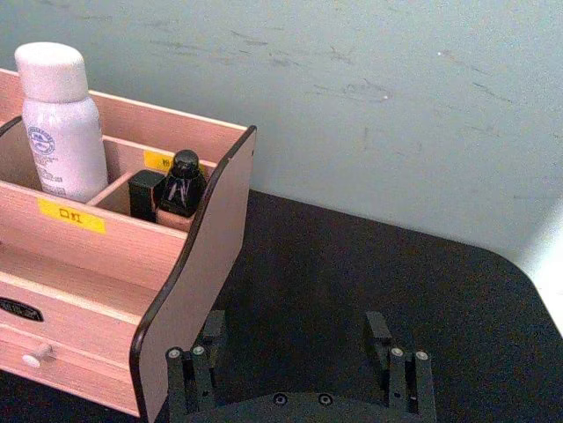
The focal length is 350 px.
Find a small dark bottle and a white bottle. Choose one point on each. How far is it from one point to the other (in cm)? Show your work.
Small dark bottle: at (185, 184), depth ~ 22.7 cm
White bottle: at (62, 116), depth ~ 21.3 cm
Difference in the image plane ~ 8.4 cm
Depth difference = 22.7 - 21.3 = 1.4 cm
Straight-line distance = sqrt(difference in the image plane**2 + depth difference**2) = sqrt(8.4**2 + 1.4**2) = 8.5 cm
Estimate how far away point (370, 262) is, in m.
0.389
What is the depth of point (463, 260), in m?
0.417
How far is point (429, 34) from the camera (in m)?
0.334
